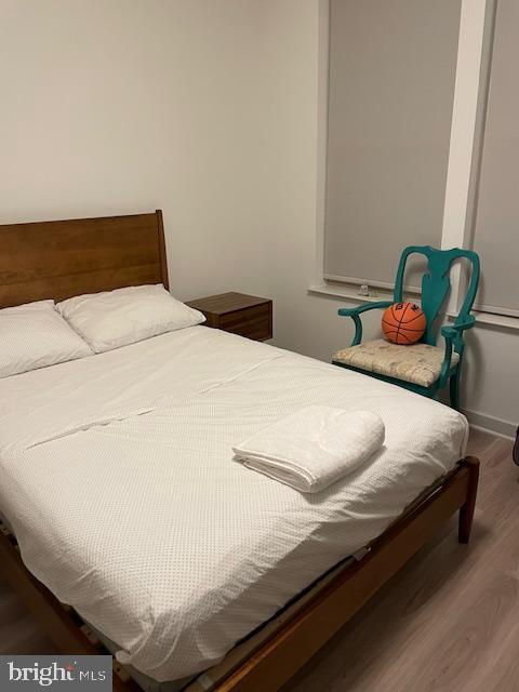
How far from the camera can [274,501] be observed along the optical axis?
1.37m

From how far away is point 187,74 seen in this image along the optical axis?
122 inches

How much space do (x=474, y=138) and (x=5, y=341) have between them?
94.8 inches

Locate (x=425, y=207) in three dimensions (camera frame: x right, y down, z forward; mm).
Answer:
(931, -780, 2945)

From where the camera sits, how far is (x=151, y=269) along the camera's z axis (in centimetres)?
309

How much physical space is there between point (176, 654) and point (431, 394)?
1895 mm

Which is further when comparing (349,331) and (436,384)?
(349,331)

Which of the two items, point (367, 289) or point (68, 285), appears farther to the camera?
point (367, 289)

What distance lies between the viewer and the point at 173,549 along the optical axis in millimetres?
1214

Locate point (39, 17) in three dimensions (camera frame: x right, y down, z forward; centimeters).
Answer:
(-104, -154, 247)

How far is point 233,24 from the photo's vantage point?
323 centimetres

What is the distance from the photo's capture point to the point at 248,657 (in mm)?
1246

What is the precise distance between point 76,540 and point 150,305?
161cm

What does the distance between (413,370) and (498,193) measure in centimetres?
100

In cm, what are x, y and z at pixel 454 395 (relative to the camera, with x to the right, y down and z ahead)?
(105, 27, 284)

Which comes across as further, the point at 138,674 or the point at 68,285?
the point at 68,285

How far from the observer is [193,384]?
7.01ft

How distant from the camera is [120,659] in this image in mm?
1146

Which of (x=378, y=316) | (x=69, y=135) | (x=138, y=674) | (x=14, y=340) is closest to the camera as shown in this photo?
(x=138, y=674)

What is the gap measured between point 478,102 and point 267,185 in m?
1.52

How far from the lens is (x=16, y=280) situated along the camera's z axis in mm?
2566

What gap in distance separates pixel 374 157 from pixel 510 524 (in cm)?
211

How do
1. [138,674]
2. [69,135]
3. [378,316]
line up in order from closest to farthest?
[138,674] < [69,135] < [378,316]
